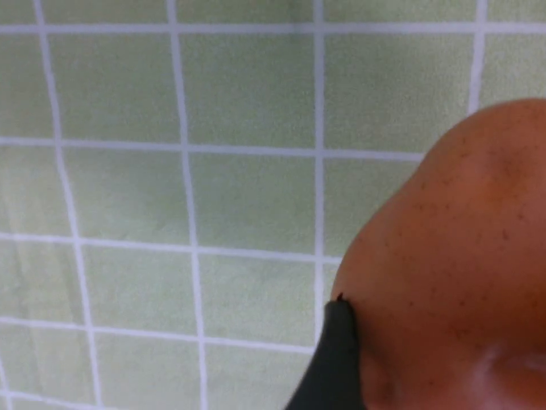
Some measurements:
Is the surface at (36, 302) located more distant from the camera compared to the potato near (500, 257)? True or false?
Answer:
true
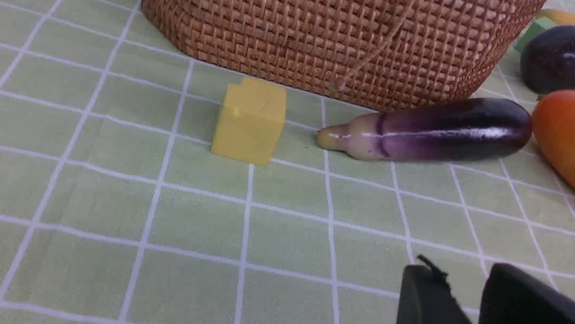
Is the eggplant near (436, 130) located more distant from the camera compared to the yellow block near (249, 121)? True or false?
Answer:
true
